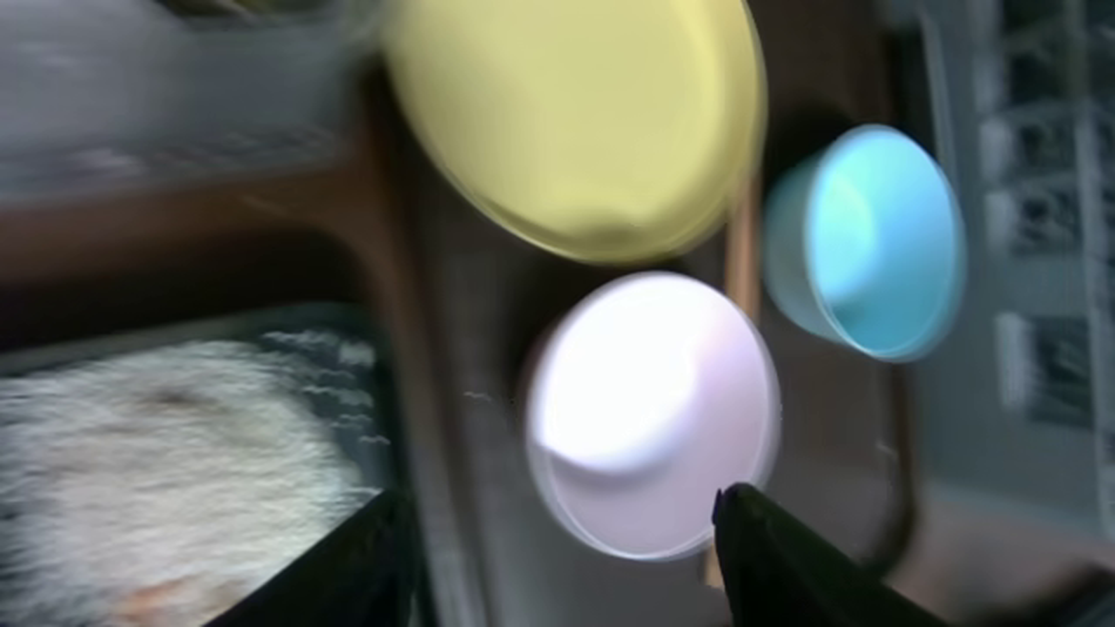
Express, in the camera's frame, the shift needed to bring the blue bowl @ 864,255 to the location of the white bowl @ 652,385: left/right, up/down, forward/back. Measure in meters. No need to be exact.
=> 0.14 m to the left, then 0.07 m down, then 0.06 m back.
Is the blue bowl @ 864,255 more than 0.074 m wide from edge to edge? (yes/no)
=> Yes.
